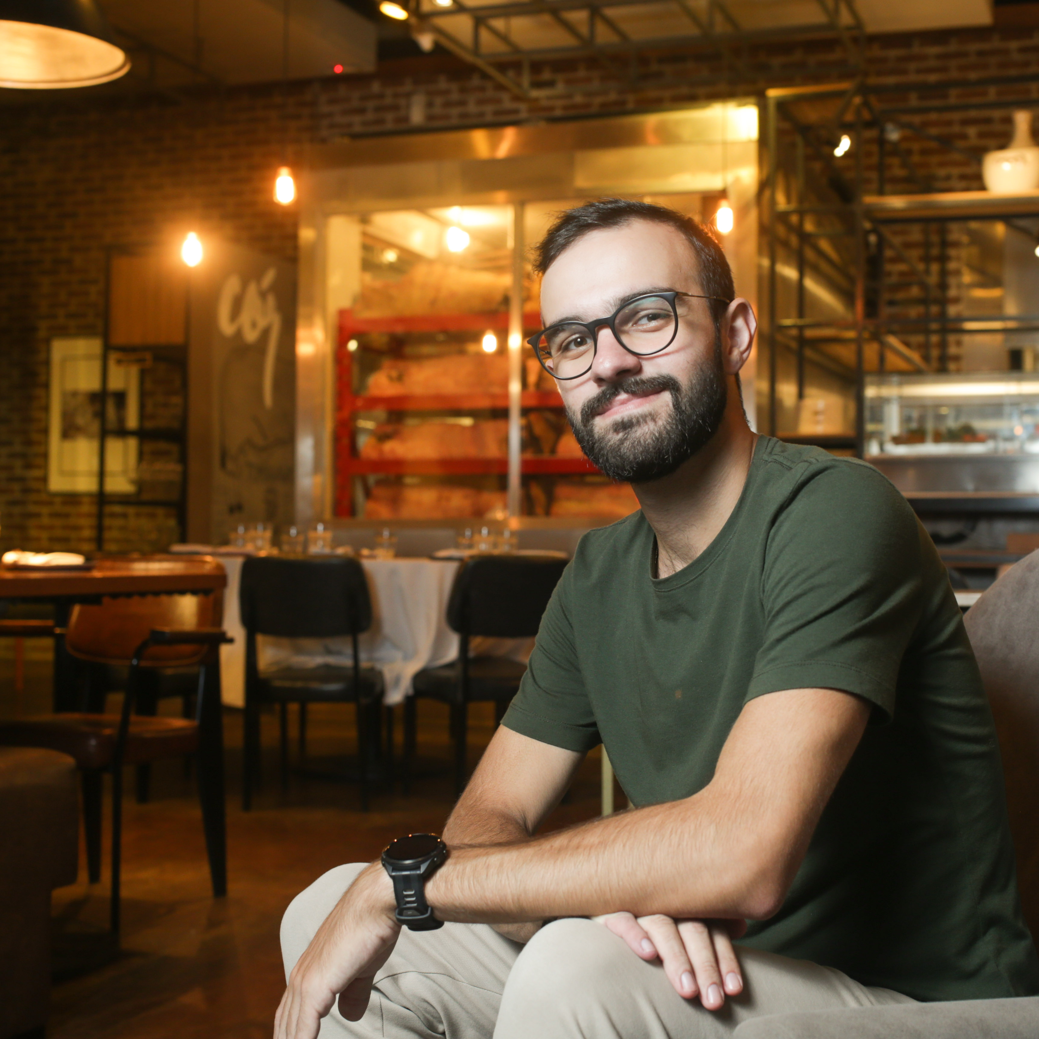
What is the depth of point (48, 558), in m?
3.07
